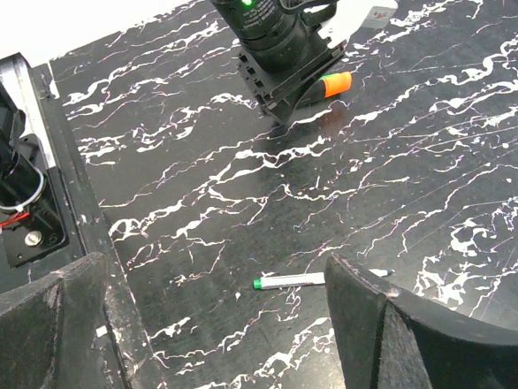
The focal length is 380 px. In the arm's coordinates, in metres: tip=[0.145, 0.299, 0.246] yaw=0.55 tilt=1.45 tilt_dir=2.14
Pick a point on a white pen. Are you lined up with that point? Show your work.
White pen: at (310, 278)
Where the gripper would land if it went straight down: (259, 376)
Error right in the image ≈ 0.054 m
Error up in the image ≈ 0.086 m
Image right, in the arm's axes = (cos(yaw), sin(yaw)) = (cos(0.55), sin(0.55)) = (0.853, 0.523)
Image up, in the arm's axes = (-sin(yaw), cos(yaw)) = (-0.523, 0.853)
Move = error right × image right + error up × image up = 0.054 × (0.853, 0.523) + 0.086 × (-0.523, 0.853) = (0.001, 0.102) m
New position = tip + move = (0.145, 0.299) + (0.001, 0.102) = (0.146, 0.401) m
Length of the move = √(0.001² + 0.102²) = 0.102 m
Lined up (within 0.02 m)? 0.102 ≥ 0.02, so no
